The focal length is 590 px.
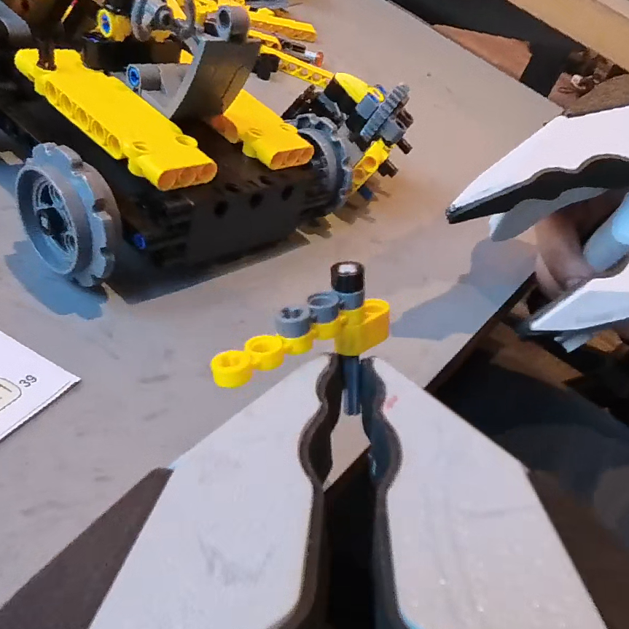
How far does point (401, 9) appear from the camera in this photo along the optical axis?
26.97 inches

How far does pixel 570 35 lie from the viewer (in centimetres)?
55.4

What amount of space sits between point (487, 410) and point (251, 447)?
273mm

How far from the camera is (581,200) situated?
0.282 metres

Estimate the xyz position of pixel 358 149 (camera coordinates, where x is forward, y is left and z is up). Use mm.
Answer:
(282, -21, 71)

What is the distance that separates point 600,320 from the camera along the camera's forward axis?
194 mm

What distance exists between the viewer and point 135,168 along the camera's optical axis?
19.3cm

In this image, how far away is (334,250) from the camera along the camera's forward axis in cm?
26.2

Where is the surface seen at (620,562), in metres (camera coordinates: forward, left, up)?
(0.072, -0.041, -0.033)

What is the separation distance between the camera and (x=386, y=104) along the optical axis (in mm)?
272

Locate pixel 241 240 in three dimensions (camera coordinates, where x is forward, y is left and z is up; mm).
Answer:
(222, 25, 24)

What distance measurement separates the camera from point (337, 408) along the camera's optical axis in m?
0.128

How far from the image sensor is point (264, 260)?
0.239m
